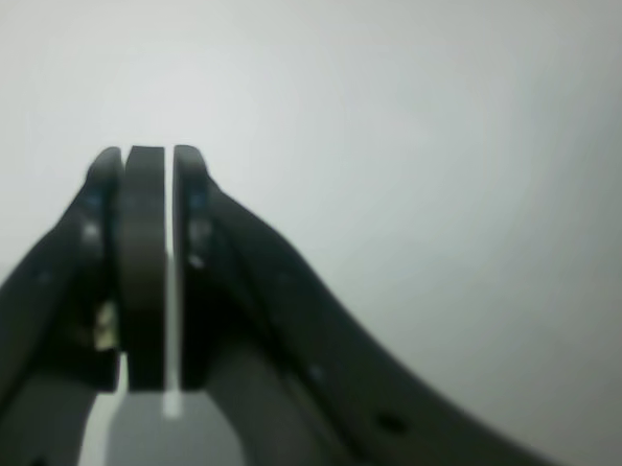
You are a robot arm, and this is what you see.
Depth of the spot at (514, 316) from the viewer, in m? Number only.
0.207
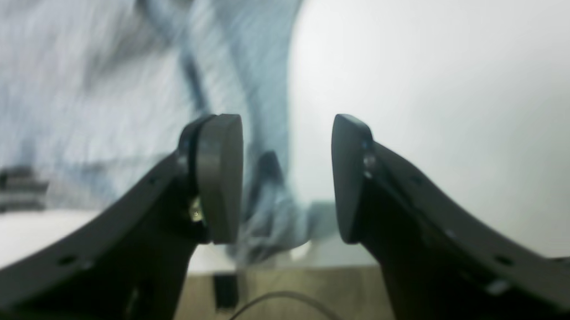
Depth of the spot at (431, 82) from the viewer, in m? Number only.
0.154
